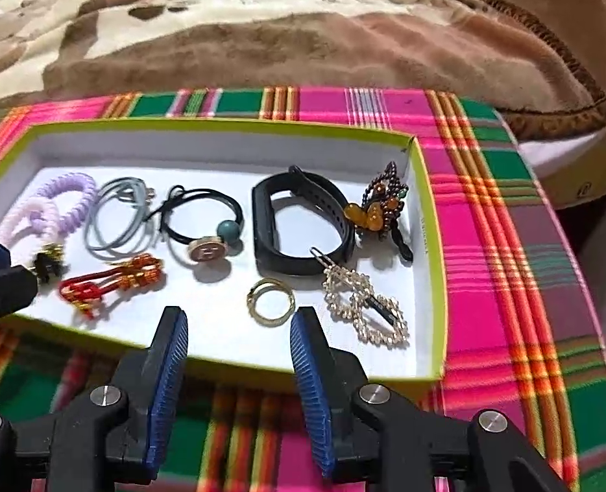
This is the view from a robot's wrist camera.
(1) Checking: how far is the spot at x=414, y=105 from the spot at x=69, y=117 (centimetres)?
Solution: approx 30.9 cm
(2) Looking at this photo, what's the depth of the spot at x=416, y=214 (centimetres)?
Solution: Roughly 21.7 cm from the viewpoint.
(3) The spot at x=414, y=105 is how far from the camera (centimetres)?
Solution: Looks like 31.6 cm.
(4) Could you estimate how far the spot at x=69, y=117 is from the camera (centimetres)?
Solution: The camera is 30.7 cm from the spot at x=69, y=117.
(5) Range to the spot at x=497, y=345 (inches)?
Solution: Estimated at 7.1 in.
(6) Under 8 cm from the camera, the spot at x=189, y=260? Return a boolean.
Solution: False
